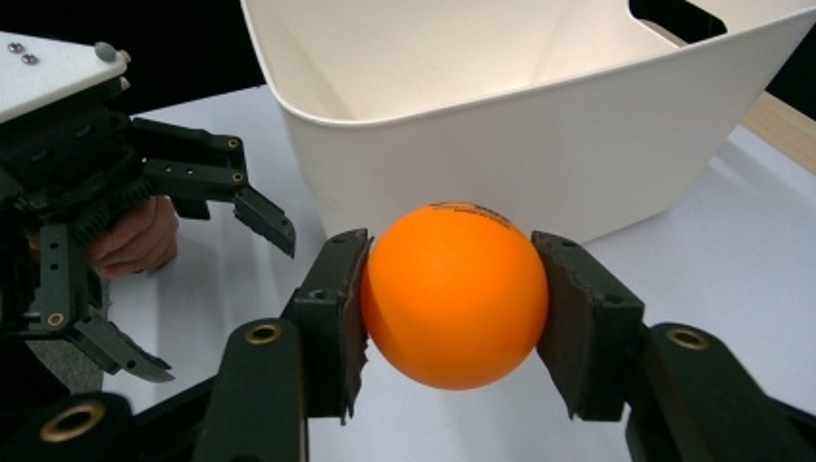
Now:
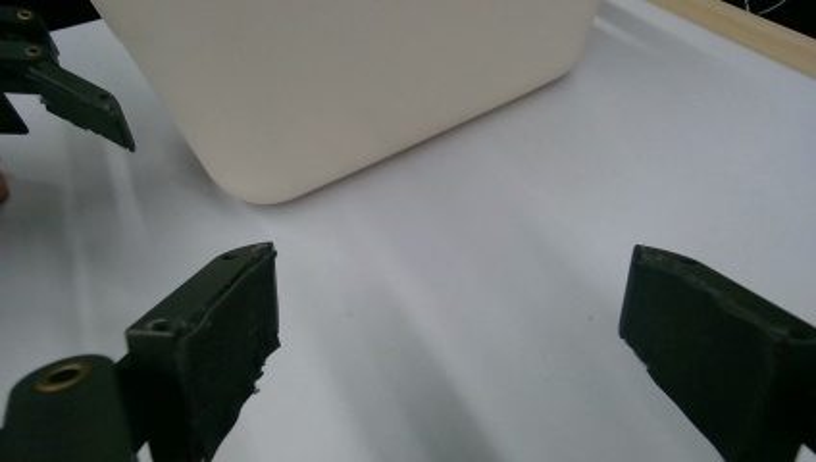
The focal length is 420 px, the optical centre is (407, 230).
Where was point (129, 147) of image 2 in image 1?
[291, 255]
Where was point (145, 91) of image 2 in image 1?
[283, 166]
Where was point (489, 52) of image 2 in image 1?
[597, 203]
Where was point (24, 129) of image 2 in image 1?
[206, 217]
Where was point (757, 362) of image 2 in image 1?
on the gripper
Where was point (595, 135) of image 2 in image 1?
[685, 280]
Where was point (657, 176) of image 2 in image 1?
[742, 336]
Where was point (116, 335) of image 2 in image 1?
hidden
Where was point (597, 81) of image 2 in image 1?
[693, 219]
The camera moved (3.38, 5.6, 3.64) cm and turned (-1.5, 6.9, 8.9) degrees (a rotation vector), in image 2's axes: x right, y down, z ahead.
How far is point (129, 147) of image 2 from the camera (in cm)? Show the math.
Same point in image 1: (291, 255)
Lens distortion: small
Without the rotation = (291, 255) rotated by (1.5, -6.9, -8.9) degrees = (240, 267)
Shift in y = 267 - 147 = 120 px
Pixels from centre = 267 - 230 = 37 px
Depth = (focal length × move down - pixels from centre × move ahead) / shift = (420 × 5.6 - 37 × 3.64) / 120 = (2352 - 134.68) / 120 = 2217.32 / 120 = 18.5 cm
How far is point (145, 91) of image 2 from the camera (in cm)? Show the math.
Same point in image 1: (283, 166)
Lens distortion: small
Without the rotation = (283, 166) rotated by (1.5, -6.9, -8.9) degrees = (215, 177)
Shift in y = 177 - 91 = 86 px
Pixels from centre = 177 - 230 = -53 px
Depth = (focal length × move down - pixels from centre × move ahead) / shift = (420 × 5.6 - (-53) × 3.64) / 86 = (2352 - (-192.92)) / 86 = 2544.92 / 86 = 29.6 cm
